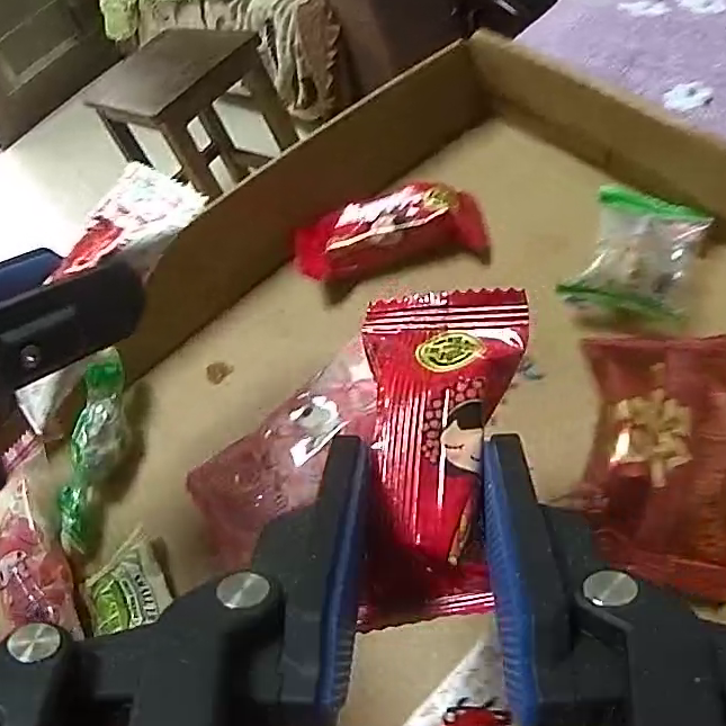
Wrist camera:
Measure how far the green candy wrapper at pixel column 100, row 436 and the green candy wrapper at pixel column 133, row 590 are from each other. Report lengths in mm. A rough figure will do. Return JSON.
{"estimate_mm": 59}

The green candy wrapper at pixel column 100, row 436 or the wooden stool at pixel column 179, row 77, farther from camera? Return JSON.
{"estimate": "wooden stool"}

